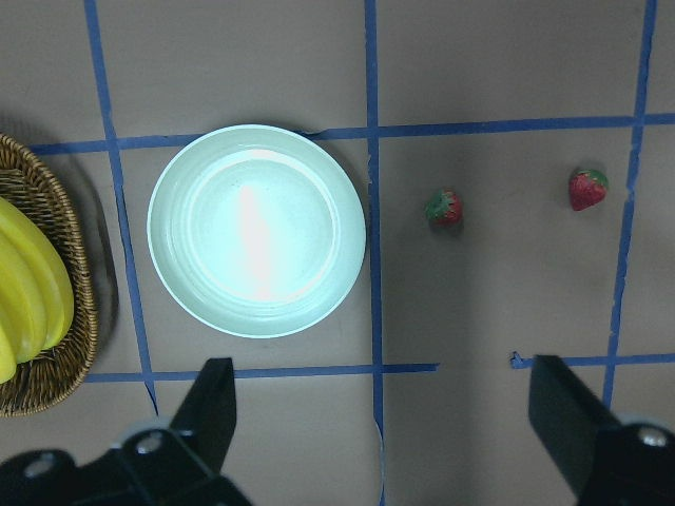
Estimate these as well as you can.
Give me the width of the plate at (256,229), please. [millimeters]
~198 mm
